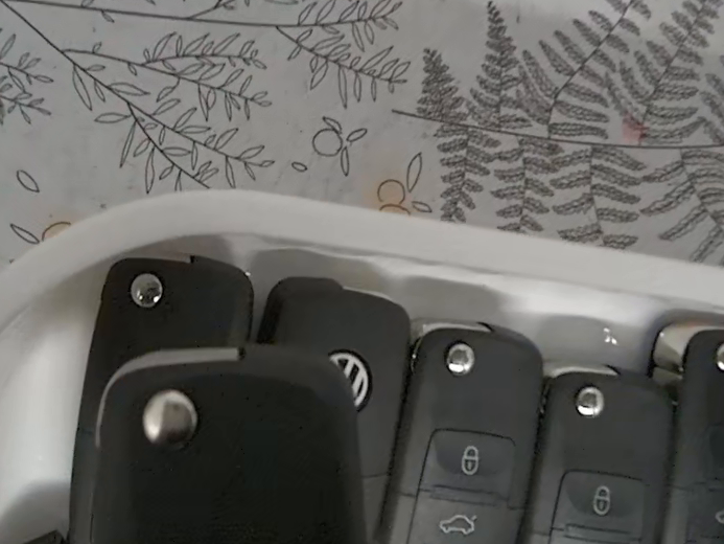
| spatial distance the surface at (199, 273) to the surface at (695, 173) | 13.4 centimetres. |
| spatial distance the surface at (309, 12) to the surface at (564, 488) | 11.7 centimetres. |
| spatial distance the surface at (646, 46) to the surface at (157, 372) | 15.9 centimetres. |
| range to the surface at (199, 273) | 14.4 centimetres. |
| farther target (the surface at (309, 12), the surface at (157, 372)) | The surface at (309, 12). |
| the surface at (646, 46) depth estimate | 19.3 centimetres. |
